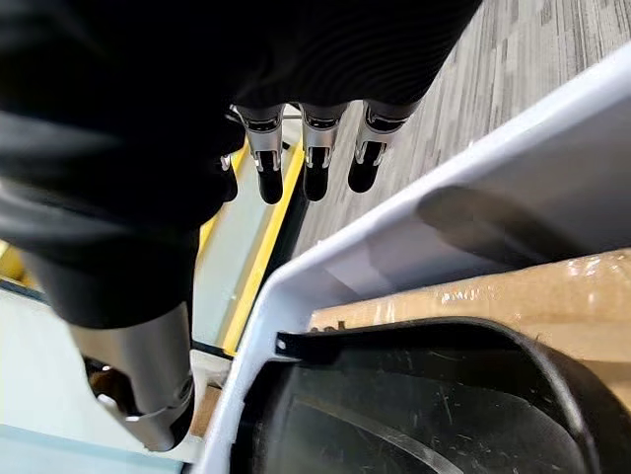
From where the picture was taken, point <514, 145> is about 11.6 centimeters away.
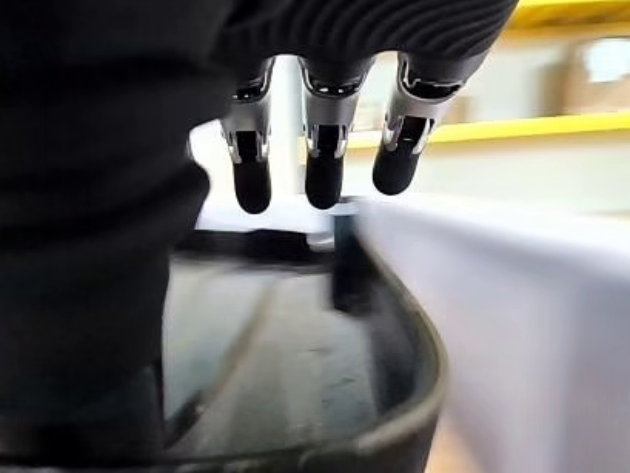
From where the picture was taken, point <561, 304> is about 14.9 centimeters away.
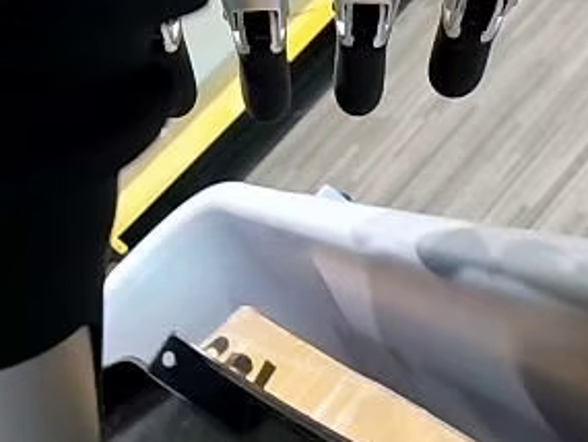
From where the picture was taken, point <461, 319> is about 19.7 centimeters away.
